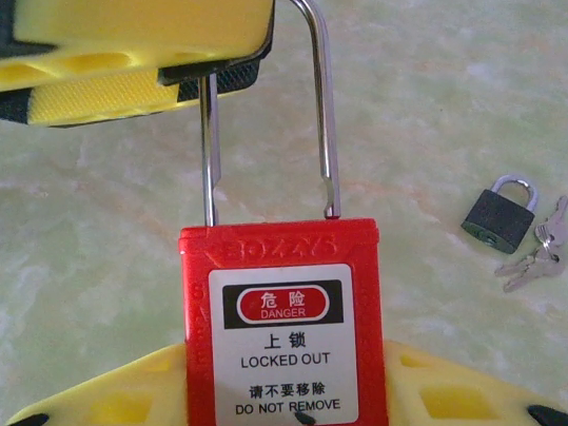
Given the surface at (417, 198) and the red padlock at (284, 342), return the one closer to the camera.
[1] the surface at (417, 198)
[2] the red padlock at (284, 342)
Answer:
[2]
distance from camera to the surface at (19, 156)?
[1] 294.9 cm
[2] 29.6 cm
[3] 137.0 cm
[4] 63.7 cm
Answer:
[2]
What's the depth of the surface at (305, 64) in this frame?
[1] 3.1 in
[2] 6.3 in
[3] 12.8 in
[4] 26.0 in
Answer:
[3]
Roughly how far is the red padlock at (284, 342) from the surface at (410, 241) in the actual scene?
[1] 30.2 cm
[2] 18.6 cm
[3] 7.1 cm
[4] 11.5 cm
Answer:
[2]
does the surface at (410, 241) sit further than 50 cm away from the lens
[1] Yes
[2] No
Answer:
[2]
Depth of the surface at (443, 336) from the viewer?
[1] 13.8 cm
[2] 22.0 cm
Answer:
[2]
